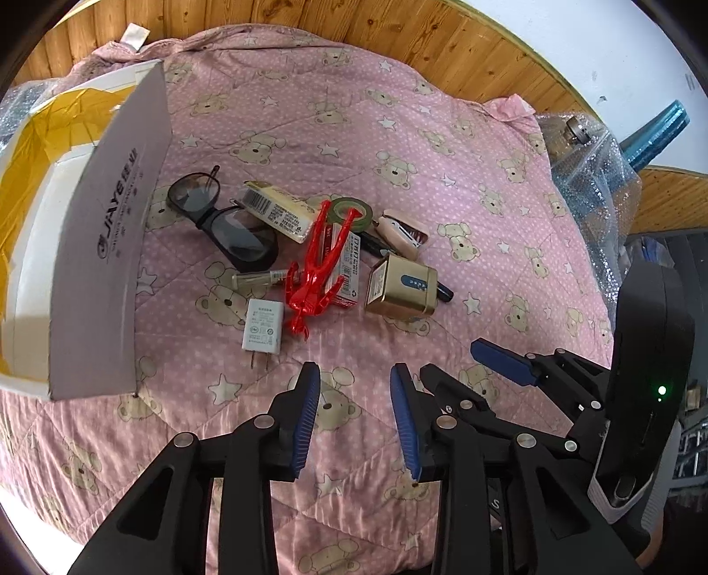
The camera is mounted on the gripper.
Operator: What's the distance to the surface at (318, 100) from the camera position?
Robot: 32.5 centimetres
Operator: Camera-to-surface at (392, 106) range?
Robot: 37.0 centimetres
Operator: Range to the surface at (150, 447)?
Robot: 16.2 centimetres
Operator: The surface at (371, 354) or the surface at (265, 202), which one's closer?
Robot: The surface at (265, 202)
Operator: More than 40 centimetres between the camera and the surface at (145, 250)? Yes or no?
Robot: No
